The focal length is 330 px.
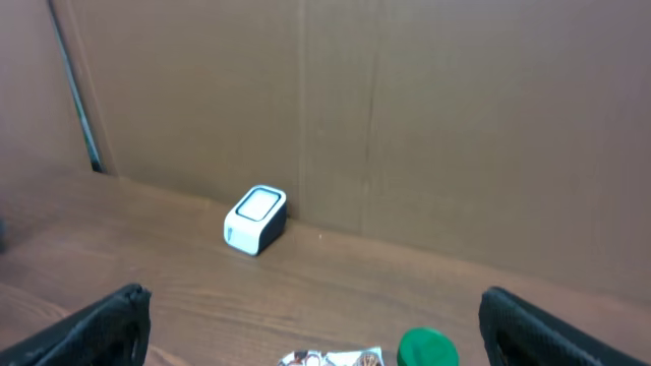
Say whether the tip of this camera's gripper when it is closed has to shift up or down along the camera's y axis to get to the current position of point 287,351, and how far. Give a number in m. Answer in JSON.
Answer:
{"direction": "down", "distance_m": 0.203}

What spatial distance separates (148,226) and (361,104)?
53.2 cm

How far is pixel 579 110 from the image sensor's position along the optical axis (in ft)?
1.56

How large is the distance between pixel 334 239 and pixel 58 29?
91.9 centimetres

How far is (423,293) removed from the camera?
0.56 metres

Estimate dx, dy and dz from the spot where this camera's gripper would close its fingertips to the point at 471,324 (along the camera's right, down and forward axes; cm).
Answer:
(22.9, 18.5, 40.9)

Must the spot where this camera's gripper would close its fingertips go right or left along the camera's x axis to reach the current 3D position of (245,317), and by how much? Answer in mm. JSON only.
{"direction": "left", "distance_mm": 119}

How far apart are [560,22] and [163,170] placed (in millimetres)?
926

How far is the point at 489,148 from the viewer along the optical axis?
1.791 feet

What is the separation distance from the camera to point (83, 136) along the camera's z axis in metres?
1.04

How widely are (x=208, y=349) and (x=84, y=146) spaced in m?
0.91

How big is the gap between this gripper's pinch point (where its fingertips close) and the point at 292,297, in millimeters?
483

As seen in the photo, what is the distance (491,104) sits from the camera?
517 mm

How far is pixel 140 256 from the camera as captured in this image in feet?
2.08

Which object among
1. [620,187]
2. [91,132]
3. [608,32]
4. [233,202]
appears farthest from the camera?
[91,132]

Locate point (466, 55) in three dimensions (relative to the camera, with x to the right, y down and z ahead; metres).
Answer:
(0.220, -0.193, 0.503)

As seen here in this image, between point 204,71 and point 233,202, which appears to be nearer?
point 204,71

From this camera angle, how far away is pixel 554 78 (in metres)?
0.47

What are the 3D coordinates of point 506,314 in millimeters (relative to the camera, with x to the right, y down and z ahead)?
(46, 33, 82)

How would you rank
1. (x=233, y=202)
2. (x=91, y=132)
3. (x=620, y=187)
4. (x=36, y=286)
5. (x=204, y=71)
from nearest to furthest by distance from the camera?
(x=620, y=187), (x=36, y=286), (x=204, y=71), (x=233, y=202), (x=91, y=132)

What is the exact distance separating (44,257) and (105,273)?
0.486 feet

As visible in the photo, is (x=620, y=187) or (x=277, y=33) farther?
(x=277, y=33)

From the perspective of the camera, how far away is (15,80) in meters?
0.86

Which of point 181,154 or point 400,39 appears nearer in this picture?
point 400,39

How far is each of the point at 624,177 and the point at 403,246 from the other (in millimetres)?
369

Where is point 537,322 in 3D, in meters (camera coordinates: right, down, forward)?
(0.047, 0.031, 0.071)

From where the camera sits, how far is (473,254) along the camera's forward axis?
25.00 inches
